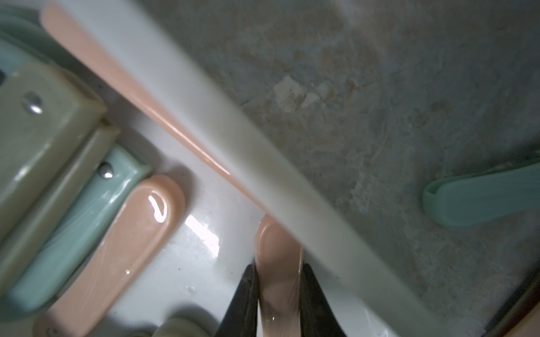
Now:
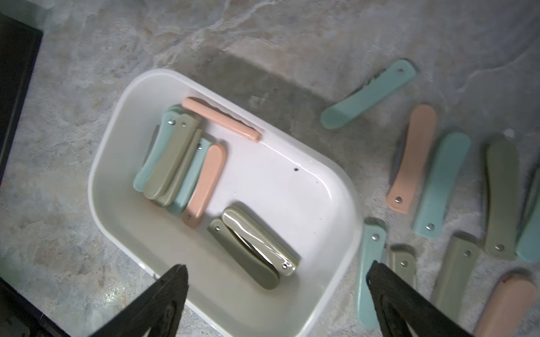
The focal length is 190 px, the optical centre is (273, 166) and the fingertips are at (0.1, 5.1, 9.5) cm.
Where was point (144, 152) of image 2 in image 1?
out of view
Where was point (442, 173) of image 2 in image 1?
out of view
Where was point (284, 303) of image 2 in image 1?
out of view
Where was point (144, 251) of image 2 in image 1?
out of view
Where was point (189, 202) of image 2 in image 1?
[59, 299]
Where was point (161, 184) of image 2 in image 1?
out of view
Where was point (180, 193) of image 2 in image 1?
[29, 278]
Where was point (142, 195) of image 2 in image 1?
out of view
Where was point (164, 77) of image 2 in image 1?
out of view
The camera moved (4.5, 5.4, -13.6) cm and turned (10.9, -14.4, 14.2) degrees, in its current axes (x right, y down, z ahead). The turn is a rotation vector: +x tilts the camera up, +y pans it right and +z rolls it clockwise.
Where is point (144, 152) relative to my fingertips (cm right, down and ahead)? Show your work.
Same point in image 1: out of view, so can't triangulate
Estimated depth ≈ 22.5 cm
Right of the camera ≈ -15.4 cm
Down from the camera ≈ -1.5 cm
Offset = (right, down, depth) − fingertips = (-15.4, -1.5, 22.5) − (0.1, 5.1, 9.5) = (-15.5, -6.6, 13.0) cm
Is that point where the fingertips would close? no
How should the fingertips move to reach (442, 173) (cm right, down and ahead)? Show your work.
Same point in image 1: out of view, so can't triangulate
Estimated depth ≈ 18.2 cm
Right of the camera = (x − centre x) × depth / focal length = (442 − 273) × 18.2 / 190 = 16.2 cm
Down from the camera = (y − centre y) × depth / focal length = (173 − 166) × 18.2 / 190 = 0.7 cm
Offset = (right, down, depth) − fingertips = (16.2, 0.7, 18.2) − (0.1, 5.1, 9.5) = (16.1, -4.4, 8.7) cm
Is that point where the fingertips would close? no
